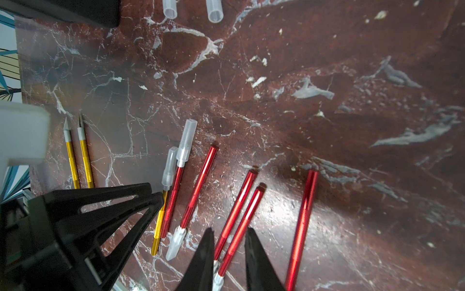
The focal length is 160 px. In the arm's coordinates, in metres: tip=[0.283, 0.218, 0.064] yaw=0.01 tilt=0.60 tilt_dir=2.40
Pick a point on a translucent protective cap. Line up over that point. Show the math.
Translucent protective cap: pixel (191, 123)
Where the gripper would land: (254, 204)
Gap right in the picture ≈ -0.067 m
Gap up in the picture ≈ 0.065 m
Picture right, in the arm's axes = (cos(yaw), sin(yaw)) = (cos(0.01), sin(0.01)) = (1.000, 0.010)
Picture up, in the arm's axes = (-sin(yaw), cos(yaw)) = (-0.010, 1.000)
Move = gap right * picture right + gap up * picture up = -0.067 * (1.000, 0.010) + 0.065 * (-0.010, 1.000) = (-0.068, 0.064) m
New position = tip + move = (0.283, 0.218) + (-0.068, 0.064) = (0.215, 0.282) m
Distance to move = sqrt((-0.068)^2 + 0.064^2) = 0.093 m
Lined up before moving (within 0.02 m)? 0.093 >= 0.02, so no
